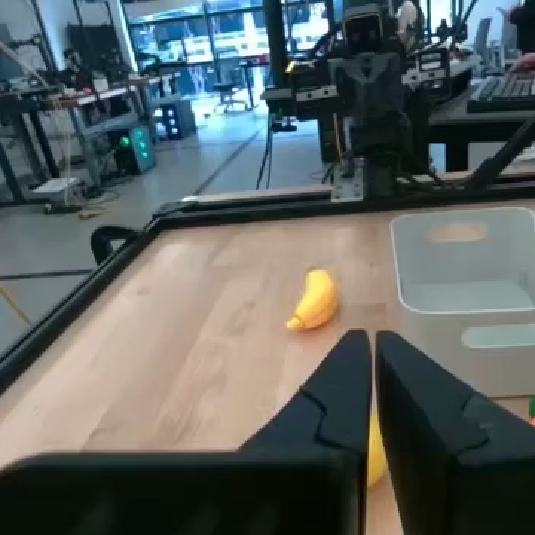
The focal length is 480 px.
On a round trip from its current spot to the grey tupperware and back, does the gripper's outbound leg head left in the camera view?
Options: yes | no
no
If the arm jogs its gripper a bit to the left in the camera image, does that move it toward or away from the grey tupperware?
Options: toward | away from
away from
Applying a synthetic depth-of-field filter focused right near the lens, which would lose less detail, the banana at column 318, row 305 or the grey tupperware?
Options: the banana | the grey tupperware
the grey tupperware
